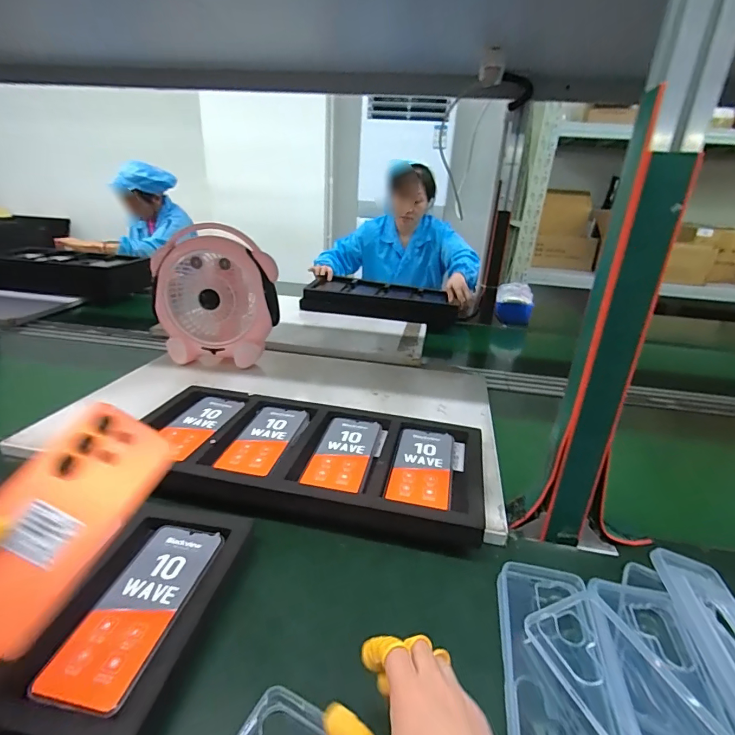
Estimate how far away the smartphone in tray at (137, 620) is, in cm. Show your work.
Edge pixels: (204, 531), (64, 706)
Physical span ≈ 20.7 cm
Span in the image = √((204 − 64)² + (706 − 531)²) = 224 px
Focal length ≈ 430 px
Depth = focal length × physical span ÷ span in the image = 430 × 20.7 ÷ 224 = 39.7 cm
